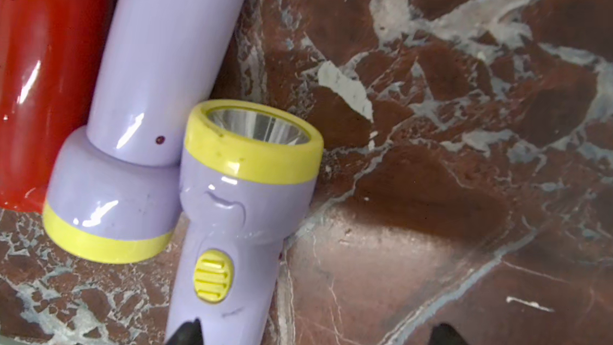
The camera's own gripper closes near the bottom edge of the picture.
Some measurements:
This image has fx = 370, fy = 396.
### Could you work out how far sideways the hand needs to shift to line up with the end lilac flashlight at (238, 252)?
Left: 2.4 cm.

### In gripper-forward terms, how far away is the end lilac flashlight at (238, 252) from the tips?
About 2.6 cm.

